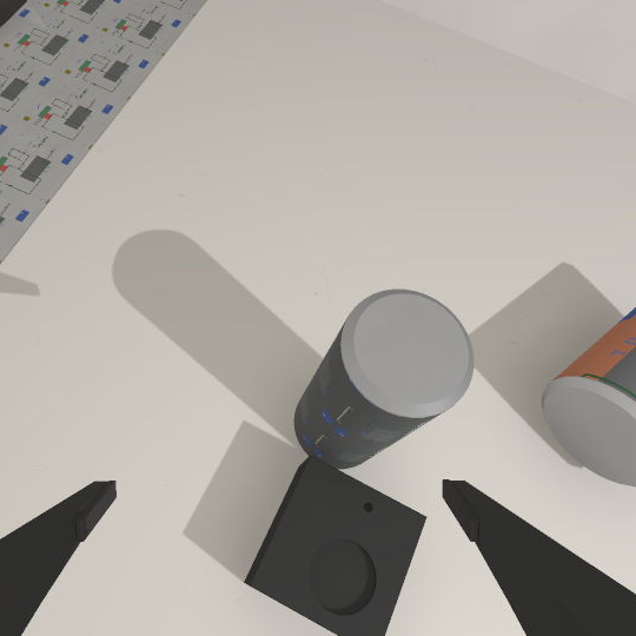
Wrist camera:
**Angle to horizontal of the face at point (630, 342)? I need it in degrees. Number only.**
52

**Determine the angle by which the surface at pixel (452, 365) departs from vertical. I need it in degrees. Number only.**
90

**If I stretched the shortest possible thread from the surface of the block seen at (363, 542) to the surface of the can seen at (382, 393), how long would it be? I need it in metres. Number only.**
0.006

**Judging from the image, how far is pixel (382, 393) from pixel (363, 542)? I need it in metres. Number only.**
0.105

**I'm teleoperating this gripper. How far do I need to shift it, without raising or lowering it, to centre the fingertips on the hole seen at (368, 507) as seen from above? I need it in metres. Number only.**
0.062

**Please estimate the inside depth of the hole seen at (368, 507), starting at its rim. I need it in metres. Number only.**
0.004

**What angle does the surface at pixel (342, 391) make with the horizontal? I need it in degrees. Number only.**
90

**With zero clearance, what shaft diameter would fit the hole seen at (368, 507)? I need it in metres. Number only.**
0.005

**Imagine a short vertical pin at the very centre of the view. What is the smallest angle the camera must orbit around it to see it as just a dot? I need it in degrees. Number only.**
26

